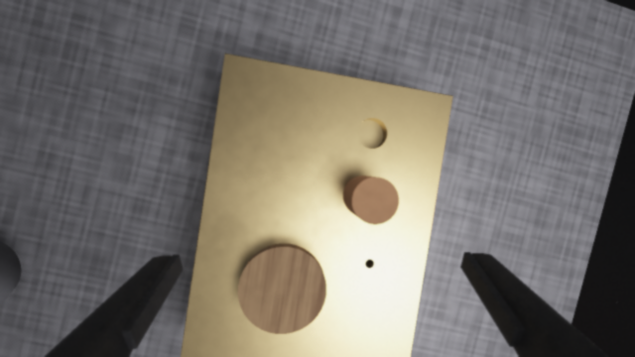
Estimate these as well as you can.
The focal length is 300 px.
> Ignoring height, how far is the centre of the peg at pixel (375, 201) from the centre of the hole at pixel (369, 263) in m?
0.036 m
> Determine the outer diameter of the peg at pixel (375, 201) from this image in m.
0.021 m
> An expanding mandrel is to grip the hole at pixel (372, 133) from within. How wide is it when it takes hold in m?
0.016 m
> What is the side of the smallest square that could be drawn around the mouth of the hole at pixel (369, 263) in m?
0.005 m
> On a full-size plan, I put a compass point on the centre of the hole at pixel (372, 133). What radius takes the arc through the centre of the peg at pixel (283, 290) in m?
0.091 m
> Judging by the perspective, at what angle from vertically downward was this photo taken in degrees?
5°
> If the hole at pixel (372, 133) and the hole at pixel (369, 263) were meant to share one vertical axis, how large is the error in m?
0.068 m
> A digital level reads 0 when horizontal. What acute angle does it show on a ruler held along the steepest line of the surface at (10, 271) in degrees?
72°
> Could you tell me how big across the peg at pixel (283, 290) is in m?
0.044 m
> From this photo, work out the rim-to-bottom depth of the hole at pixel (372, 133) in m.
0.007 m
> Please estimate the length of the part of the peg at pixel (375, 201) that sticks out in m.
0.024 m
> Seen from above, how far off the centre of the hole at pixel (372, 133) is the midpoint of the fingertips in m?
0.060 m
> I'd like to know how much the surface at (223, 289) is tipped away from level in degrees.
0°
